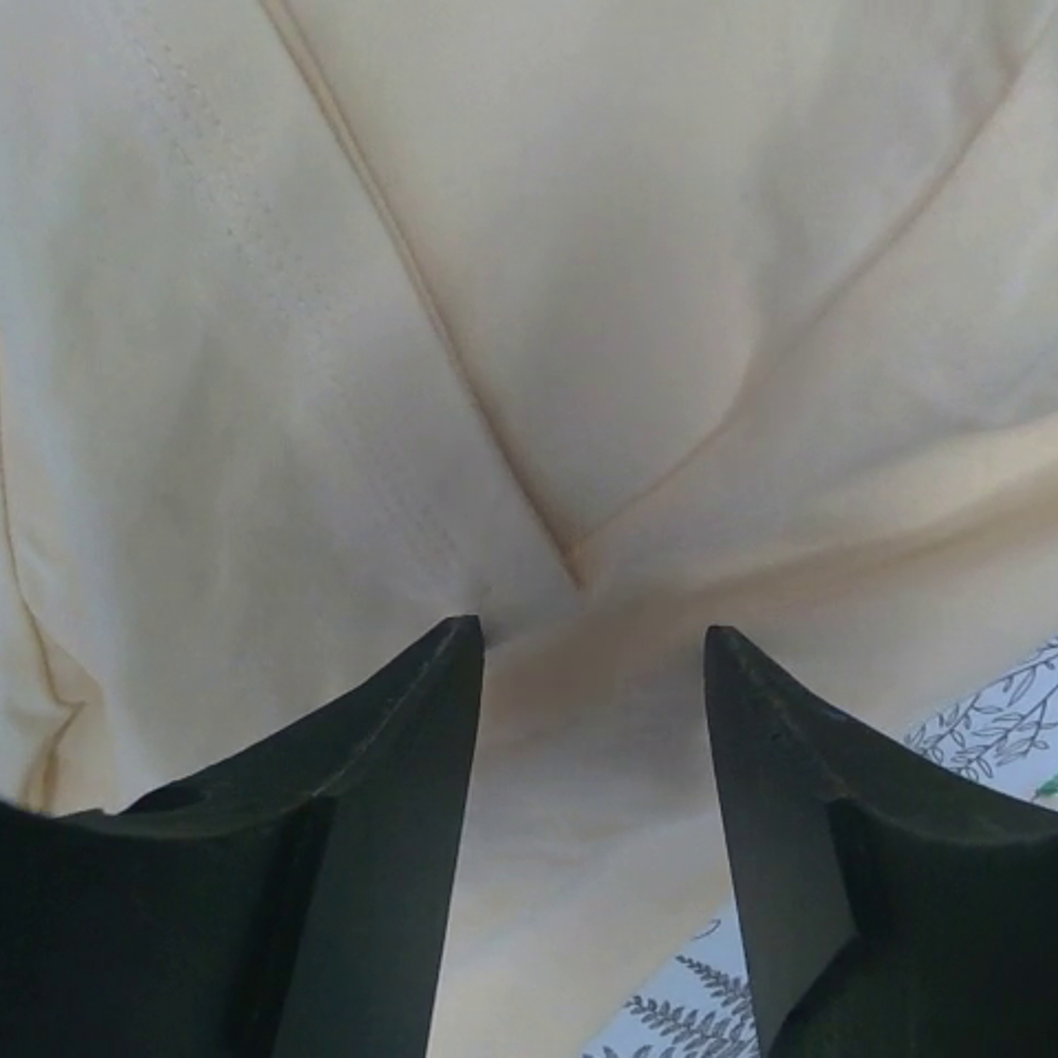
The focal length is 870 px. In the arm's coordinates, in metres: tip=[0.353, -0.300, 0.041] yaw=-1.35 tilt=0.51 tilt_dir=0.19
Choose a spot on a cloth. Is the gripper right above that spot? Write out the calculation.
Cloth: pixel (843, 329)
Going straight down, the gripper lands at: (589, 625)
Error right in the picture ~ 0.035 m
Error up in the picture ~ 0.055 m
Picture right, in the arm's axes = (cos(yaw), sin(yaw)) = (cos(-1.35), sin(-1.35)) = (0.219, -0.976)
Picture up, in the arm's axes = (-sin(yaw), cos(yaw)) = (0.976, 0.219)
Move = error right * picture right + error up * picture up = 0.035 * (0.219, -0.976) + 0.055 * (0.976, 0.219) = (0.061, -0.022) m
Target = tip + move = (0.353, -0.300) + (0.061, -0.022) = (0.414, -0.322) m
Distance to move = sqrt(0.061**2 + (-0.022)**2) = 0.065 m
Lined up (within 0.02 m)? 0.065 >= 0.02, so no
